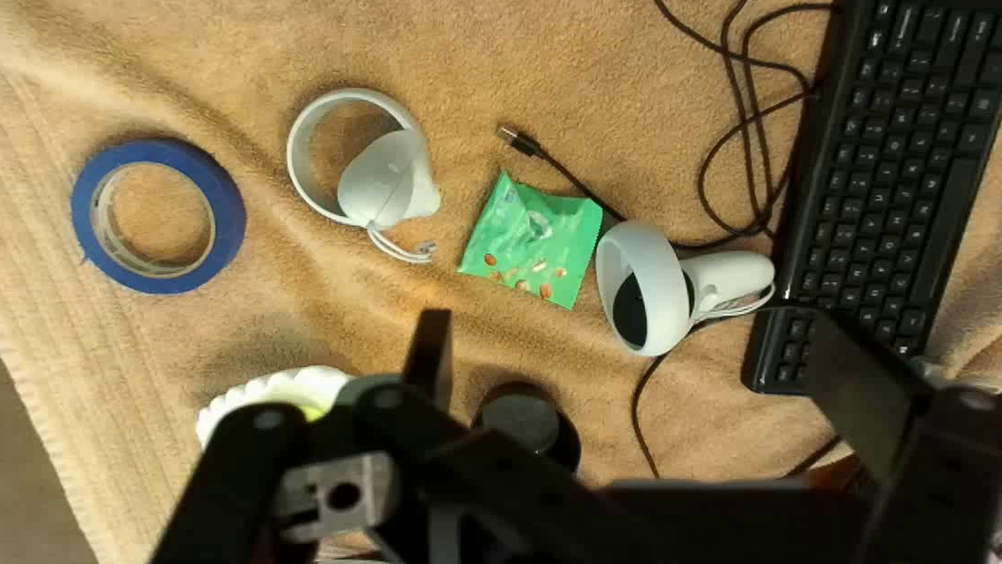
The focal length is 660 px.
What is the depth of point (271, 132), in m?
0.463
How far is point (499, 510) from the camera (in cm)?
8.3
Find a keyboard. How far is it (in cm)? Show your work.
Pixel: (906, 142)
Edges: (798, 133), (980, 183)
Size in the image = √((980 − 798)² + (183 − 133)²) = 189 px
Actual size ≈ 14.2 cm
Distance = focal length × actual size ÷ size in the image = 660 × 14.2 ÷ 189 = 49.6 cm
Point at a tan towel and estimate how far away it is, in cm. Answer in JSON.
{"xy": [553, 53], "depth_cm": 45.3}
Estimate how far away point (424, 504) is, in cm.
9.9
